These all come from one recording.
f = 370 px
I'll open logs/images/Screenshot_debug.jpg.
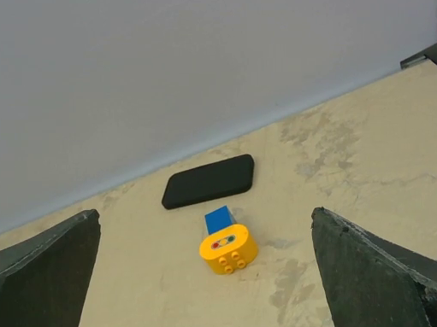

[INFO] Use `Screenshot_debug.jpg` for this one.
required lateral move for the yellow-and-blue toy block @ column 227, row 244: right
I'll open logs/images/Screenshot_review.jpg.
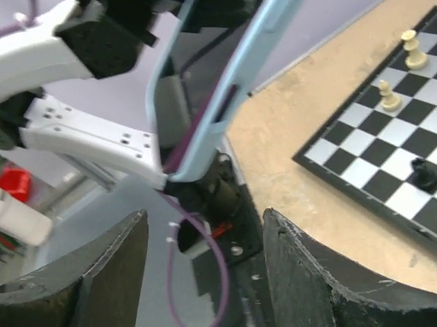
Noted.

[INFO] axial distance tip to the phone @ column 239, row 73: 34 millimeters
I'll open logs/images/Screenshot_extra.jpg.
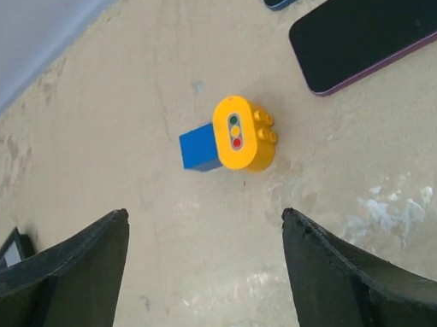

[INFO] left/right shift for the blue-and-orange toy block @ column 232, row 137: right: 24 millimeters
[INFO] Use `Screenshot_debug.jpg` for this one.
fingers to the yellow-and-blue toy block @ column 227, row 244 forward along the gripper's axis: 151 millimeters
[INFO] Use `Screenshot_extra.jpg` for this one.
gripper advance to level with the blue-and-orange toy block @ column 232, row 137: 150 millimeters
